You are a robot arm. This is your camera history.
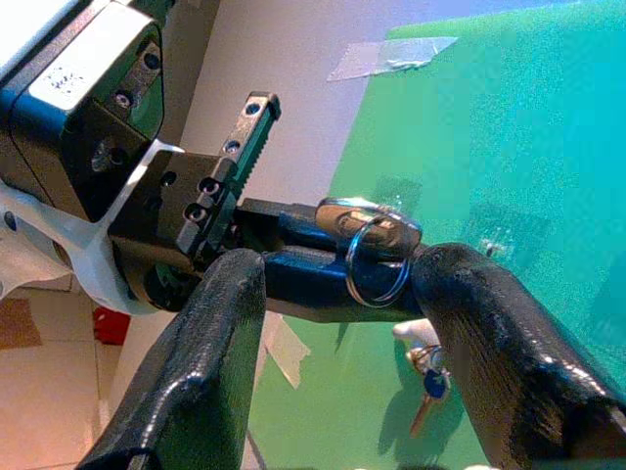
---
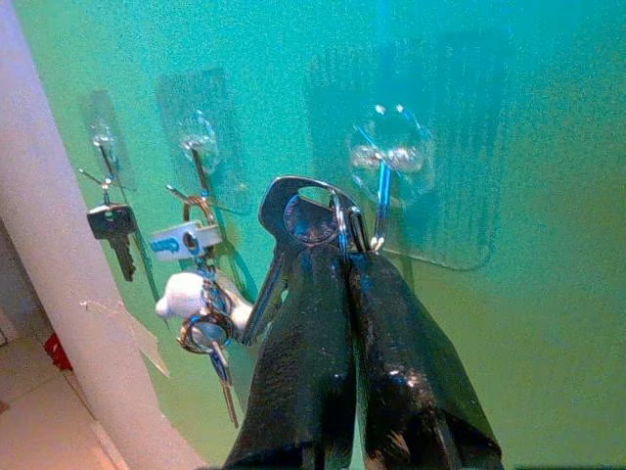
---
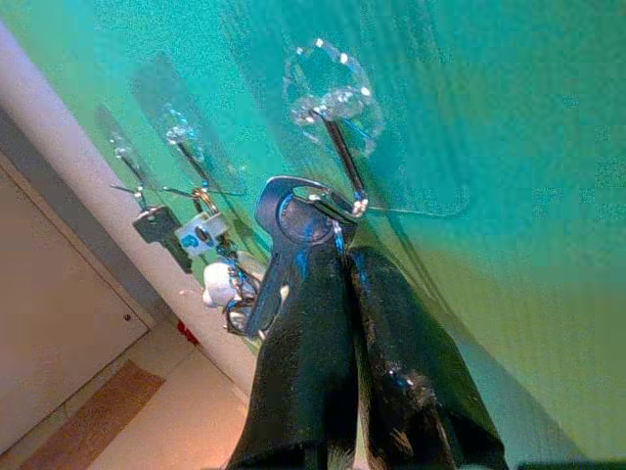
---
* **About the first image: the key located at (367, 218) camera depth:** 103 millimetres
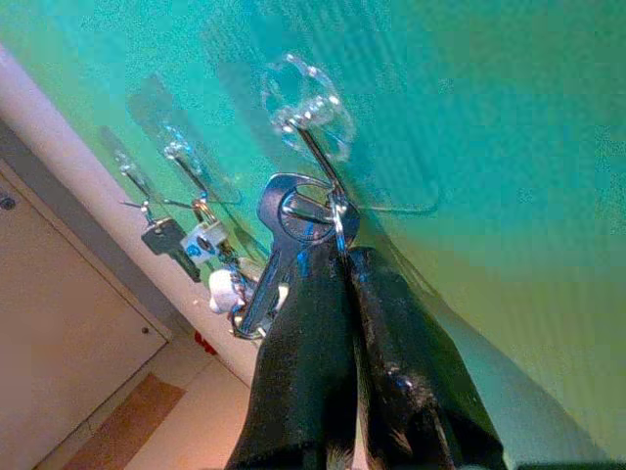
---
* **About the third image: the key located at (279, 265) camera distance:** 113 millimetres
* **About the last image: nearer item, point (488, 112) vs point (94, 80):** point (488, 112)
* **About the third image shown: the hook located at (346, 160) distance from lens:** 92 millimetres
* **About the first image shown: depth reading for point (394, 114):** 360 millimetres
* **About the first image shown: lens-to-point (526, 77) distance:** 264 millimetres
